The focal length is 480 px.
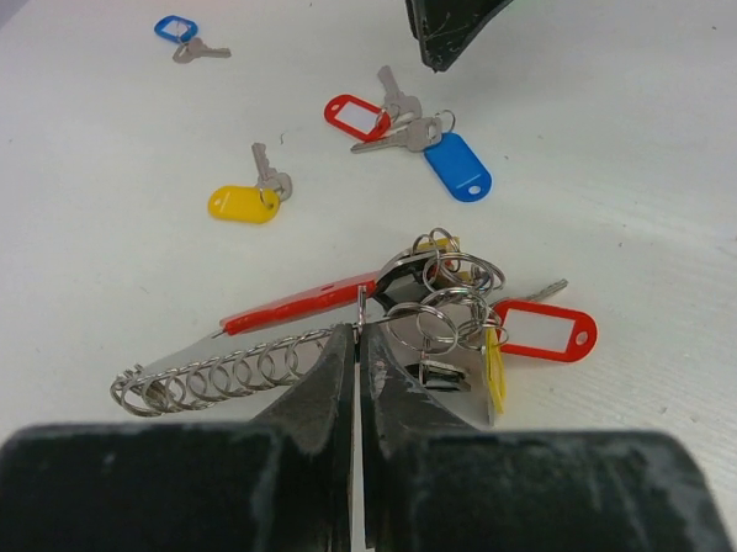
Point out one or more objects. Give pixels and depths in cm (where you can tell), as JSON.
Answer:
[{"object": "keyring", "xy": [439, 285]}, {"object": "blue-rimmed tag key", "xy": [176, 30], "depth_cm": 37.7}]

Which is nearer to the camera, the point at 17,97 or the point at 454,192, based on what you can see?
the point at 454,192

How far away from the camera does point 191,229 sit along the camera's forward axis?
28.6 centimetres

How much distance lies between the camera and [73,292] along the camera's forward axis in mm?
289

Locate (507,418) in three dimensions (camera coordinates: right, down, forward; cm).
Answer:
(5.6, 5.8, 19.5)

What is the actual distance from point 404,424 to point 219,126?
0.960 feet

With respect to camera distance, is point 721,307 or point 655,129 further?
point 655,129

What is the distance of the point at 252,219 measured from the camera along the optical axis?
273mm

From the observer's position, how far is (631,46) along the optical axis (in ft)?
0.850

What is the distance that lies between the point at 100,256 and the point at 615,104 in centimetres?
30.9

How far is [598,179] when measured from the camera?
0.230 meters

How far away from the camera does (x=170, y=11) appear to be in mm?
399

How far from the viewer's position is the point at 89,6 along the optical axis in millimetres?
441

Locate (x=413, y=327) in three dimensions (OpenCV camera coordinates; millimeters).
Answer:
(17, 19, 179)

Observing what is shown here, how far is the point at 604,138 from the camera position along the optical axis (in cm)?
23.9

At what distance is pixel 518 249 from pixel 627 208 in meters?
0.053

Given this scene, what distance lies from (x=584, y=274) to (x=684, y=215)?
0.052m

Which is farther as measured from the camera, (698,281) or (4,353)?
(4,353)
